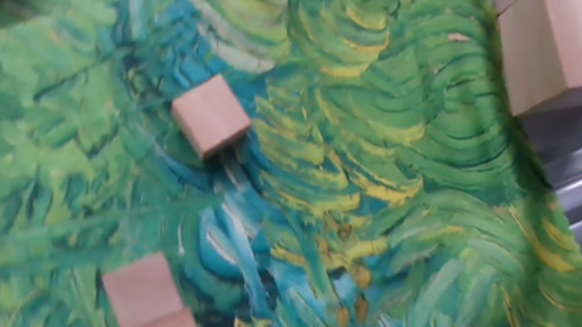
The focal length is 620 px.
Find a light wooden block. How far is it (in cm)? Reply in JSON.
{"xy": [139, 286], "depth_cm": 29.9}
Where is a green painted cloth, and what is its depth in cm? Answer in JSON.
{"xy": [368, 230], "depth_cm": 35.2}
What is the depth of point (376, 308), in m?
0.346
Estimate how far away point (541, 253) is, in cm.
36.9
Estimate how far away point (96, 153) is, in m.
0.330
